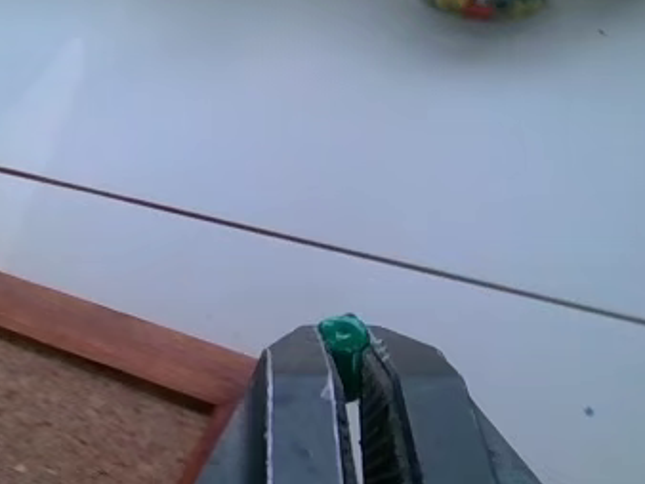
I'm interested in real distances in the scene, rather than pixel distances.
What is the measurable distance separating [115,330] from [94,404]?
0.078 feet

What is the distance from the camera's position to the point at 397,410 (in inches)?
2.99

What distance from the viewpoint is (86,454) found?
0.184 m

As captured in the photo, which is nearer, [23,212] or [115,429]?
[115,429]

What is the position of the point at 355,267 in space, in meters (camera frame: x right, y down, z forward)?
(0.010, 0.009, 0.247)

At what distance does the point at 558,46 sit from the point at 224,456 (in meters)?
0.305

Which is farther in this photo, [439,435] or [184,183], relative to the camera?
[184,183]

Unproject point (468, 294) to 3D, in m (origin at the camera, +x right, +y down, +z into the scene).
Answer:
(0.045, 0.017, 0.242)

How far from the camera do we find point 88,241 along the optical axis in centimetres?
25.1

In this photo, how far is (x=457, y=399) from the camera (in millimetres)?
77

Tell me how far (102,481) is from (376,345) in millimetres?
118

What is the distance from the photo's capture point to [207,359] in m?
0.204

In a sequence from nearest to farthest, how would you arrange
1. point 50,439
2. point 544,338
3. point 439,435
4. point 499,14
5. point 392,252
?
point 439,435, point 50,439, point 544,338, point 392,252, point 499,14

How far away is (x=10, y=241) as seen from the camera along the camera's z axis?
0.249 meters

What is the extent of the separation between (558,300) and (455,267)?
3.3cm

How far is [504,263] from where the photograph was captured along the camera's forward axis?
25.1 cm

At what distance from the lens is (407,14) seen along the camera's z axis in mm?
352

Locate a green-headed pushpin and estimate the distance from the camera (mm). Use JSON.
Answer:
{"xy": [344, 338], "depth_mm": 97}
